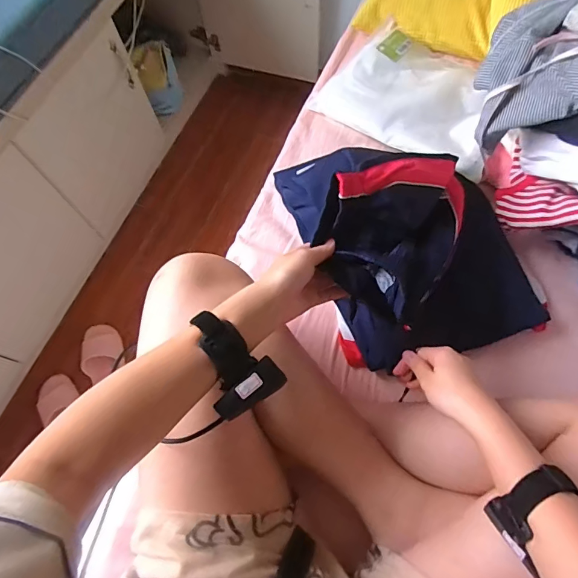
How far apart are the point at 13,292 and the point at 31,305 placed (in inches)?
2.86

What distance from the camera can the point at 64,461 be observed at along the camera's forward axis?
0.972 ft

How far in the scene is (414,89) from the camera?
0.745 meters

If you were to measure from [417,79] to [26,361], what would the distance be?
3.772 feet

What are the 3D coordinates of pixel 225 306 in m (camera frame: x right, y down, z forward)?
(-0.061, 0.017, 0.398)

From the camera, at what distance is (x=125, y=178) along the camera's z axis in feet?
3.995

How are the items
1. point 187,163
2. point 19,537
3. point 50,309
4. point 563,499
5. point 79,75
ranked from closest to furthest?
point 19,537, point 563,499, point 79,75, point 50,309, point 187,163

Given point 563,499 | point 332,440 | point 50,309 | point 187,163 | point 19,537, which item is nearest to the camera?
point 19,537

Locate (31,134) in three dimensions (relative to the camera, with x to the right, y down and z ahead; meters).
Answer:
(-0.551, -0.330, 0.884)

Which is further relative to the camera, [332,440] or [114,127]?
[114,127]

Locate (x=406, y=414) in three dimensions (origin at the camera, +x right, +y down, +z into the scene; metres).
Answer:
(0.141, 0.151, 0.494)

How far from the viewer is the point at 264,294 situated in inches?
16.12

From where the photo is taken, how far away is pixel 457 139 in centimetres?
68.1

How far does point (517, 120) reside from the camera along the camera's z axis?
0.524m

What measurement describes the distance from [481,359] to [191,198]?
3.365ft

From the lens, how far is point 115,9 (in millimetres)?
933

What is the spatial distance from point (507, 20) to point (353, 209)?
1.188 feet

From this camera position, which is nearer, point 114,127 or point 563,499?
point 563,499

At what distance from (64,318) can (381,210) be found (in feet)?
3.467

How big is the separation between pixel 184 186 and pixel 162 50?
0.387 m

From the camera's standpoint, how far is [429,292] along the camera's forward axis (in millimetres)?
486

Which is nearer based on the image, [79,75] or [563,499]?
[563,499]

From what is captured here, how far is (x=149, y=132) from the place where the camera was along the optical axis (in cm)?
121.1
